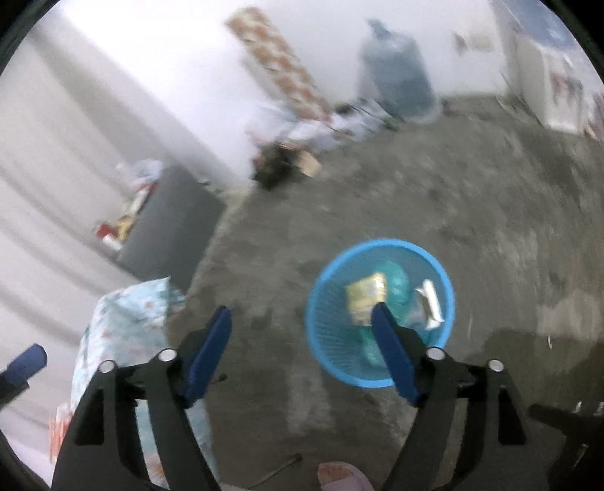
[INFO] measured depth of the point at (x=439, y=342): 256 mm
[INFO] measured depth of the point at (x=470, y=242): 476 mm
[INFO] measured depth of the point at (x=451, y=248): 501 mm
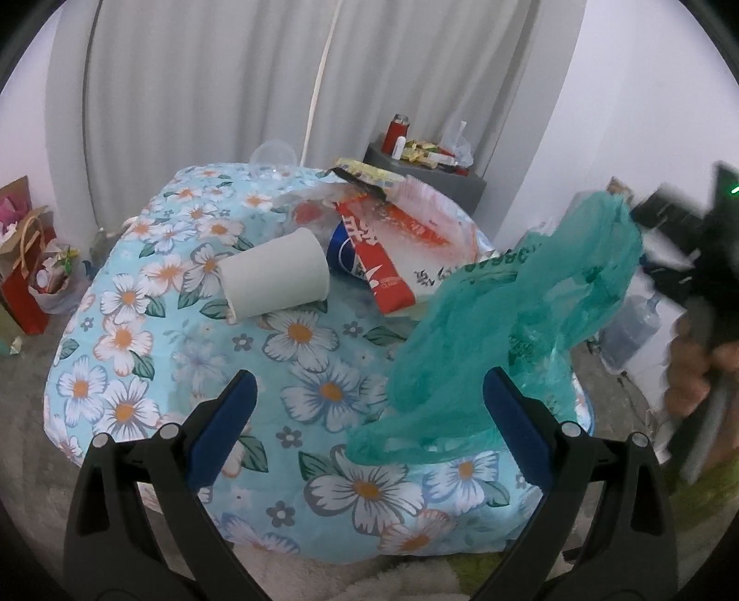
[INFO] measured depth of the point at (x=242, y=267): 206 mm
[INFO] measured depth of the point at (x=187, y=94): 719 mm
[INFO] measured depth of the point at (x=239, y=495): 128 mm
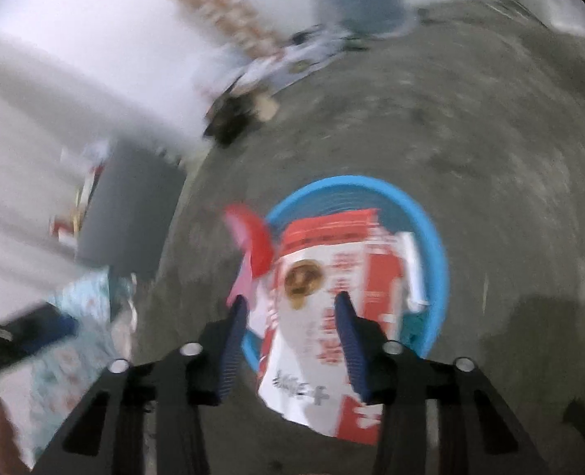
[INFO] measured depth of the point at (x=214, y=448): 503 mm
[INFO] measured depth of the point at (x=153, y=262): 1012 mm
[INFO] measured depth of the point at (x=204, y=257): 794 mm
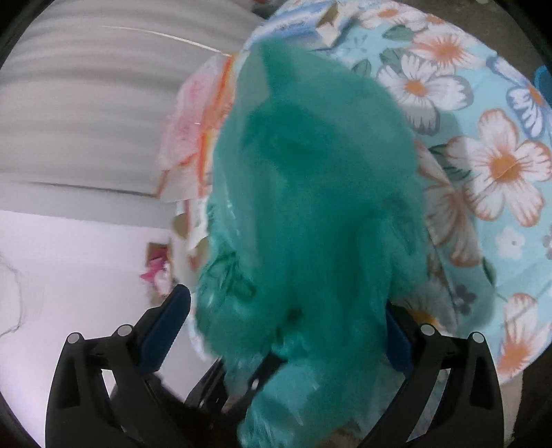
[INFO] measured depth of the point at (x=143, y=223): 1166 mm
[INFO] measured depth of the point at (x=363, y=64): 129 mm
[INFO] measured depth of the point at (x=142, y=119): 913 mm
